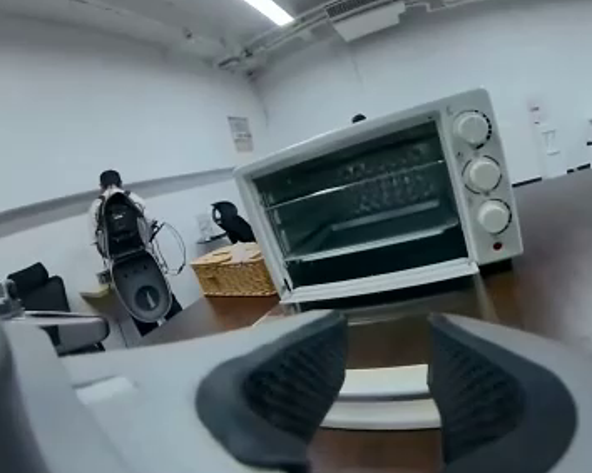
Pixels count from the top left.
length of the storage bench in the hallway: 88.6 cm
### Please tell me the depth of point [295, 368] as seen from the camera. Measure in meters.
0.08

### Tell me how far into the scene the point at [382, 385] sits, measured from the camera. Measure in meters.
0.18

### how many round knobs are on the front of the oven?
three knobs

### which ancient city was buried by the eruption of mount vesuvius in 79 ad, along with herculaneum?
pompeii was buried by that eruption.

### Find the depth of point [387, 102]. Measure in meters.
3.18

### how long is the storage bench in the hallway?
the storage bench in the hallway is 88.6 cm long.

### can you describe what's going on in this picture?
a gripper is reaching toward a white countertop oven with its door hanging open on a dark brown table. behind it there's a wicker basket, and a person in a dark cap is off to the left with bulky gear on their back. the room has plain pale walls and a ceiling light.

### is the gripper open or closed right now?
it's open, with a clear gap between the two fingers.

